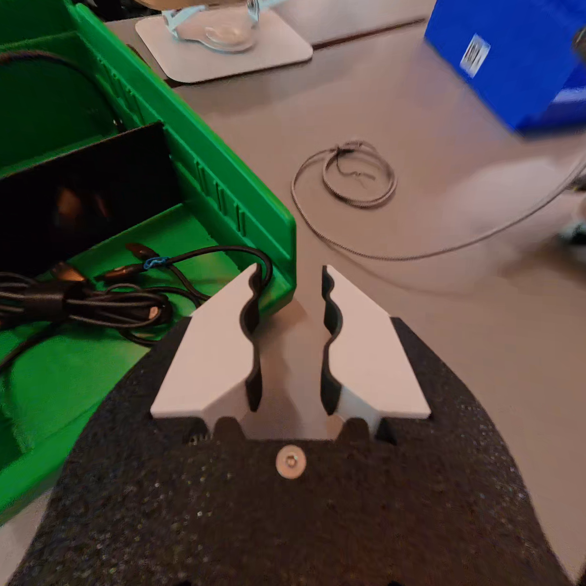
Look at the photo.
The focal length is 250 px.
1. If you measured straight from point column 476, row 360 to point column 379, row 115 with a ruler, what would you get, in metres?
My estimate is 0.330 metres.
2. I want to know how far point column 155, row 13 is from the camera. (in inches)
It's 65.4 inches away.
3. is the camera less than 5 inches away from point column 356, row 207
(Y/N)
N.
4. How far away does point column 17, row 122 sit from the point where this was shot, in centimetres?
Its depth is about 22.0 centimetres.
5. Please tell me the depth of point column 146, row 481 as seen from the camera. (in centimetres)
It's about 4.7 centimetres away.
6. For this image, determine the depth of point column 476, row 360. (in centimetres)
21.1 centimetres or so.
